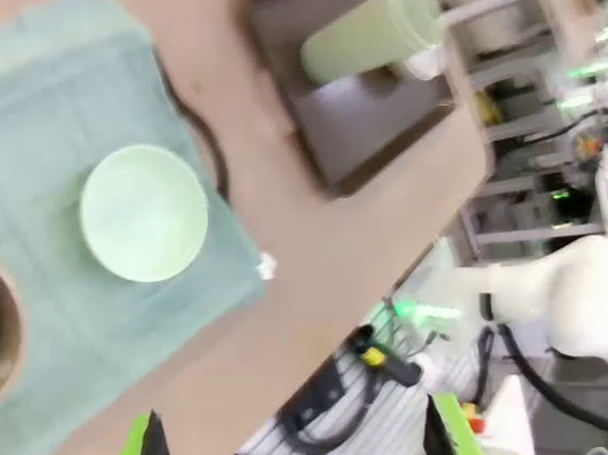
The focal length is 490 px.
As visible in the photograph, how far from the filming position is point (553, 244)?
2614 millimetres

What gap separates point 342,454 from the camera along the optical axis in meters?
0.789

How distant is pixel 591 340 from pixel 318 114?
534 millimetres

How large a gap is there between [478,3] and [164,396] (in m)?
2.134

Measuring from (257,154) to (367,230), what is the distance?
0.654ft

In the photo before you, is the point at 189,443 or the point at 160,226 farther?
the point at 189,443

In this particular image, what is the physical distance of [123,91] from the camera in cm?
42.4

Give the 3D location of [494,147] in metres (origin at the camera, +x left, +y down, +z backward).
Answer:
(-1.016, -0.426, -2.426)

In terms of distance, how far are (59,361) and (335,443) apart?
54.4 cm

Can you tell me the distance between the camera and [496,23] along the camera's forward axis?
11.238 feet

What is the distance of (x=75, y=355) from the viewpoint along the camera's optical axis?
373mm

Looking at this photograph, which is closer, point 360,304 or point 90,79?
point 90,79

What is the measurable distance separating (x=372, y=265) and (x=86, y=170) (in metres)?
0.401

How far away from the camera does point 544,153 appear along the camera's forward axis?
7.783 feet

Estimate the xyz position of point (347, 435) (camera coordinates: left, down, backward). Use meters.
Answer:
(-0.079, 0.361, -0.789)

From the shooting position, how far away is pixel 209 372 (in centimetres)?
47.4

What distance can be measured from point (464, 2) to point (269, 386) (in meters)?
3.281

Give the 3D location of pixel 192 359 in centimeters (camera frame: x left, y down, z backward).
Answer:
(11.1, 13.2, -46.3)

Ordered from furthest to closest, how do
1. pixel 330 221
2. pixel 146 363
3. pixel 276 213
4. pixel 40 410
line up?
pixel 330 221 → pixel 276 213 → pixel 146 363 → pixel 40 410

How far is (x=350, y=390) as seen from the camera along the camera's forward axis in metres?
0.816

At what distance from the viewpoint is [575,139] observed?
2.006m

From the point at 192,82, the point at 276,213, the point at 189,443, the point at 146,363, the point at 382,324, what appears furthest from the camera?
the point at 382,324

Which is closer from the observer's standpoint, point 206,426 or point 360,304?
point 206,426
